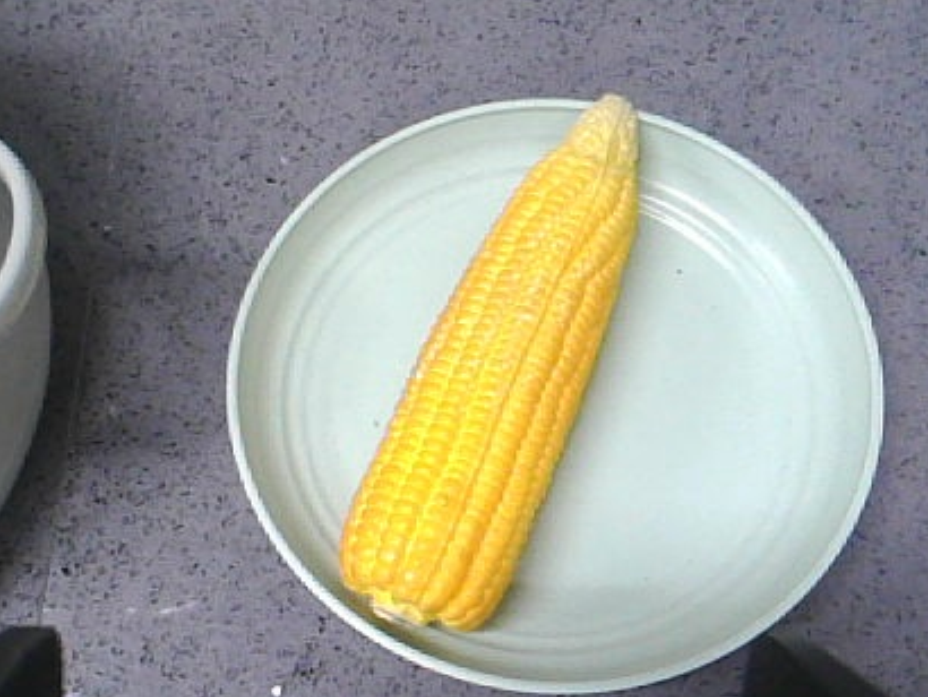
(1) The taller cob is the target. Which way does the white plate near (x=711, y=485) have to move in the image to reach it, right or left?
Solution: left
(2) Hey, can you tell me if the taller cob is wider than 0.9 in?
Solution: Yes.
